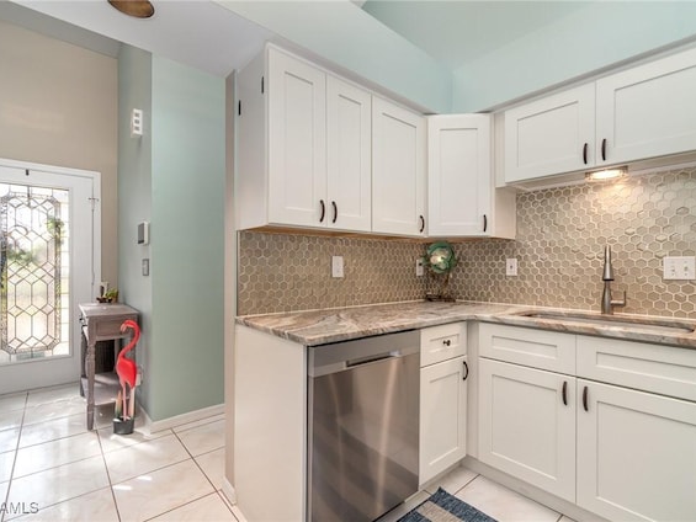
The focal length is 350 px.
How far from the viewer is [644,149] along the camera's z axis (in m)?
1.70

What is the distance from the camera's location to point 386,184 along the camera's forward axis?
2094 mm

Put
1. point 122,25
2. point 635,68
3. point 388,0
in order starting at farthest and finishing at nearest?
point 388,0 > point 635,68 > point 122,25

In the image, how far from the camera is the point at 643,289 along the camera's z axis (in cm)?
192

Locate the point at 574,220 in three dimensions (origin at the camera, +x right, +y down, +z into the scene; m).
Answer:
(1.43, -0.25, 2.17)

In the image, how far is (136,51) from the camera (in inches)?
123

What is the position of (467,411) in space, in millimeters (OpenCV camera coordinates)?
(700, 884, 2025)

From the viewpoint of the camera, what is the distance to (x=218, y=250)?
114 inches

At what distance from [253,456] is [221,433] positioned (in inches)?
43.4

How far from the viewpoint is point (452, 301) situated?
8.96 feet

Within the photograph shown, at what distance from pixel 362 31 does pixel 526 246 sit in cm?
171

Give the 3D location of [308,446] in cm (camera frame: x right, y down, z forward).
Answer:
(-15, 71, 132)

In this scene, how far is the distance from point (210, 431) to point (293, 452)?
1.56 m

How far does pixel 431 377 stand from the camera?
5.91 ft

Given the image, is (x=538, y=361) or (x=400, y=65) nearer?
(x=538, y=361)

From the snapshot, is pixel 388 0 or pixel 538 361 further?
pixel 388 0

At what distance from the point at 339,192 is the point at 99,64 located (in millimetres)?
3796

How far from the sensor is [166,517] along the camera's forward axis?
1665 mm

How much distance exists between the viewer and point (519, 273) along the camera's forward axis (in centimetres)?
242

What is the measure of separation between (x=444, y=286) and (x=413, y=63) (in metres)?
1.61

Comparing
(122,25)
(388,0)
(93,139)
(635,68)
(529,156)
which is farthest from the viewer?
(93,139)

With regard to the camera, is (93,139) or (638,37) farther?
(93,139)

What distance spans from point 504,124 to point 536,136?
24cm
